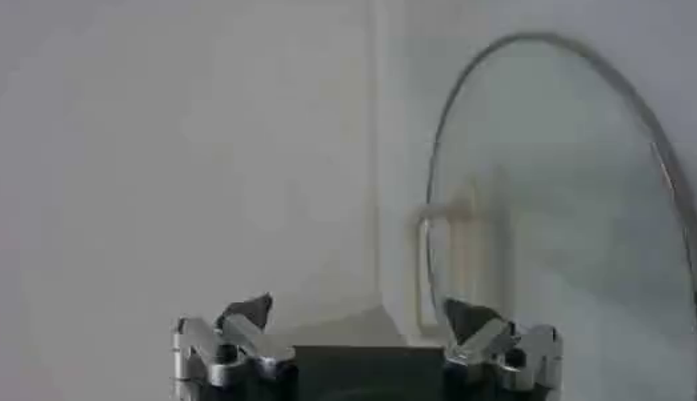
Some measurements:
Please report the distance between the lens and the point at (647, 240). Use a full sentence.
Looking through the camera, the point at (647, 240) is about 19 centimeters away.
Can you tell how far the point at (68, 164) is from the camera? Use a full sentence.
Along the camera's viewing axis, the point at (68, 164) is 61 centimeters out.
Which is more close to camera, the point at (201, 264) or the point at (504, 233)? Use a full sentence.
Between the point at (201, 264) and the point at (504, 233), the one more in the foreground is the point at (504, 233).
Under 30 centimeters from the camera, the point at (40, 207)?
no
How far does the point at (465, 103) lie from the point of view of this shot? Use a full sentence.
From the lens, the point at (465, 103) is about 34 centimeters away.
